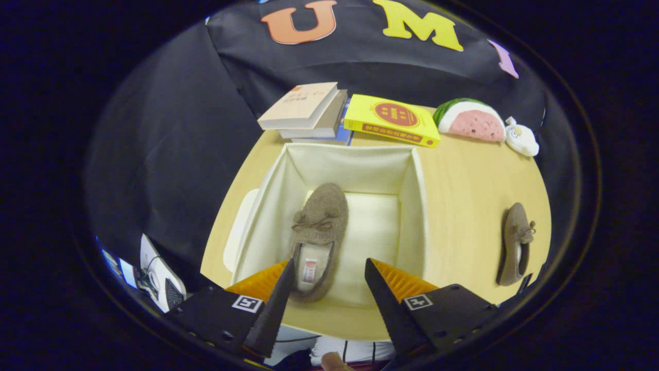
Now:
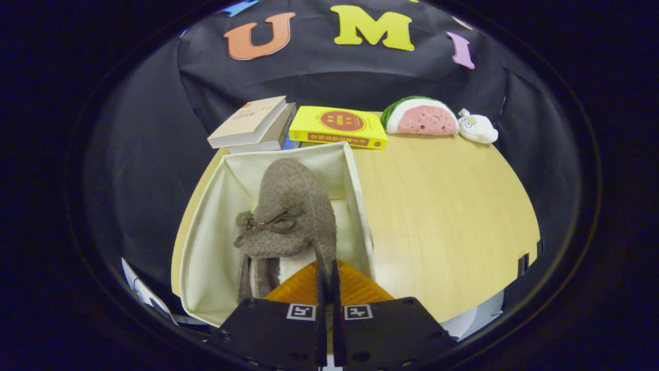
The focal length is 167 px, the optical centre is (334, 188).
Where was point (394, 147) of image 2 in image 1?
[444, 147]
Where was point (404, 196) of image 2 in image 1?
[449, 199]
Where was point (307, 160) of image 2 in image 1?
[374, 158]
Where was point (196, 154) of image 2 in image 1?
[241, 133]
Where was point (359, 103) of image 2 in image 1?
[410, 96]
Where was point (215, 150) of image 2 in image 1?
[263, 131]
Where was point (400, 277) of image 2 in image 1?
[430, 277]
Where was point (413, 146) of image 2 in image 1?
[462, 148]
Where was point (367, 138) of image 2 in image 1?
[421, 136]
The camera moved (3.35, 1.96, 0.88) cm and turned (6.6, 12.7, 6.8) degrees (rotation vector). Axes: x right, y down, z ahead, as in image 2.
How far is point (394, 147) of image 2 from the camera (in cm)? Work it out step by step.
Match in image 1: (444, 147)
Lens distortion: too large to triangulate
Depth by eye: about 46.2 cm
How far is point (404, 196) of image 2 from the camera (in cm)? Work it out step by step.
Match in image 1: (449, 199)
Lens distortion: too large to triangulate
Depth by eye: about 33.9 cm
